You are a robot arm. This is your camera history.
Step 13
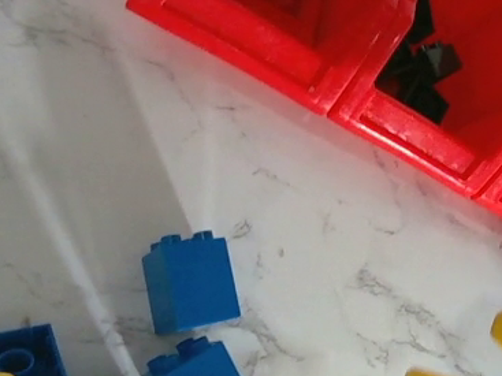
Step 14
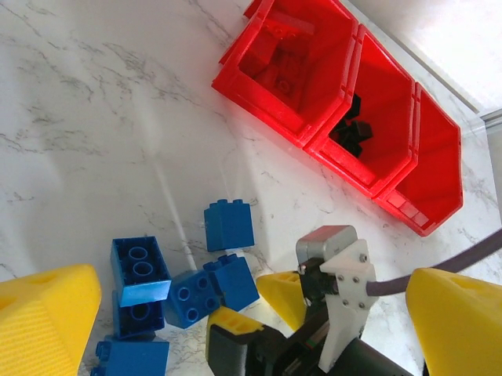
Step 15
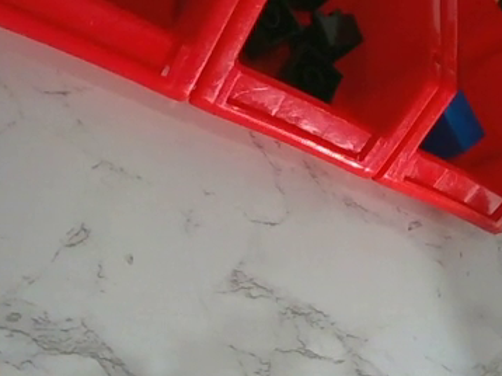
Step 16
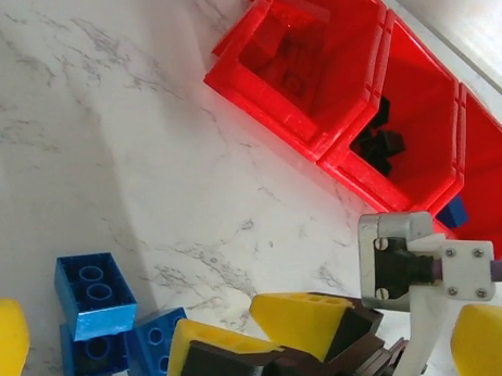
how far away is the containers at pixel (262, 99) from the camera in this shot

about 34.1 cm

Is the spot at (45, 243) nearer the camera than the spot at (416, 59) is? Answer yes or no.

yes

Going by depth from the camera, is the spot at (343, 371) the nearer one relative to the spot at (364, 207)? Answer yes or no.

yes

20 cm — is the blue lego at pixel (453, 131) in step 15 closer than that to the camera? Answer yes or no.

no

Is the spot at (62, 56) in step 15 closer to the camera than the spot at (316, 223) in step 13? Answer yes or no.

yes

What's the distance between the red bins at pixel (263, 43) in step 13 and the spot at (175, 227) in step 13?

about 10.6 cm

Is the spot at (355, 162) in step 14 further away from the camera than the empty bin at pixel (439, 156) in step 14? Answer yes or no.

no

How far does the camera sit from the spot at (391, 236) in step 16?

about 17.3 cm

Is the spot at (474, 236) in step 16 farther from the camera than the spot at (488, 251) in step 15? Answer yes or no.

yes

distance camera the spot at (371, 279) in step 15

about 34.0 cm

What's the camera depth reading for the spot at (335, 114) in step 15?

about 29.7 cm

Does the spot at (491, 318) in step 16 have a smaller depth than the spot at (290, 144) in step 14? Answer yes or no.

yes

